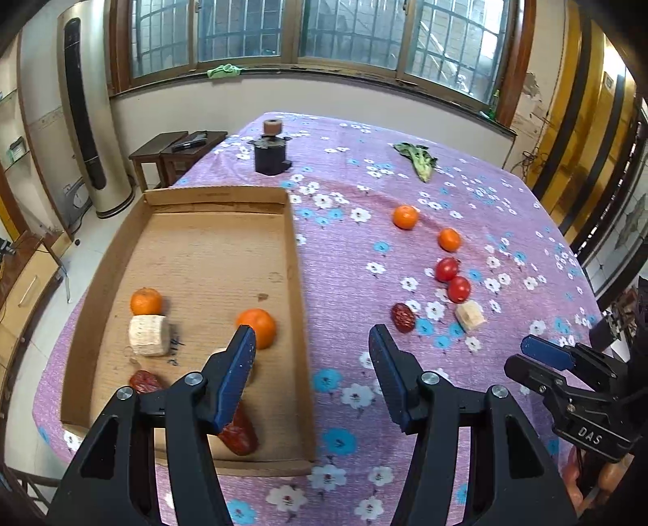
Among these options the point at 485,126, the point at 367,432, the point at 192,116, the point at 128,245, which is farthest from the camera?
the point at 192,116

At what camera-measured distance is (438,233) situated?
13.29 inches

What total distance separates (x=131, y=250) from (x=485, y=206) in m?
0.632

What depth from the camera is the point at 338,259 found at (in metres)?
0.290

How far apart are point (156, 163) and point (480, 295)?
1.553 meters

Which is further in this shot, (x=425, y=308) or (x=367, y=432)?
(x=425, y=308)

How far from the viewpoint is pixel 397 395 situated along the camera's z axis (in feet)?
0.239

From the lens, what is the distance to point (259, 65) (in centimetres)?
107.8

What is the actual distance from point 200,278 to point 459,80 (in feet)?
5.738

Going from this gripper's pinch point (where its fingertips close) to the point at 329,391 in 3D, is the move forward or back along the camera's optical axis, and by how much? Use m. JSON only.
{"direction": "forward", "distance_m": 0.059}

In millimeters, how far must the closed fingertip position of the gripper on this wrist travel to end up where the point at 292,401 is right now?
91

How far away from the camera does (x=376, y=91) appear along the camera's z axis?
106.3 centimetres

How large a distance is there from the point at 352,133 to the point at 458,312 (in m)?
0.545

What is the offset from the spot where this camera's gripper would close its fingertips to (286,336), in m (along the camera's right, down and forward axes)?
(-0.022, 0.029, 0.087)

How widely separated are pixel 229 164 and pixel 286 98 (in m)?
1.061

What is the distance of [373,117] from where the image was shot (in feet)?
3.848

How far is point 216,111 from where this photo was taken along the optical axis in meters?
1.242

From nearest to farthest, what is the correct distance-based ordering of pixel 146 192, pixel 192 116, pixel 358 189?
1. pixel 146 192
2. pixel 358 189
3. pixel 192 116

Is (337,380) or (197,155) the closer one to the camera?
(337,380)

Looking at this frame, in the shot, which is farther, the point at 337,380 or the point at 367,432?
the point at 337,380

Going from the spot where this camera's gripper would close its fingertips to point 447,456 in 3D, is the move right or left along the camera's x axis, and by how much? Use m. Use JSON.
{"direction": "right", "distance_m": 0.034}

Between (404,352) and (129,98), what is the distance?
2110 mm

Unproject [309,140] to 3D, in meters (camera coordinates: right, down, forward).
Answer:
(-0.005, -0.292, 0.533)

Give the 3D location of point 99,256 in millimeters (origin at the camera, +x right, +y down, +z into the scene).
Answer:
(-1386, -60, 1192)

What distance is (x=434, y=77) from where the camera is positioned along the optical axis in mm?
1062

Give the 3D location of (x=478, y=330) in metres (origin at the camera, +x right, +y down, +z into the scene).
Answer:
(0.193, 0.075, 0.234)

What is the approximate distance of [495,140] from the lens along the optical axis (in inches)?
41.43
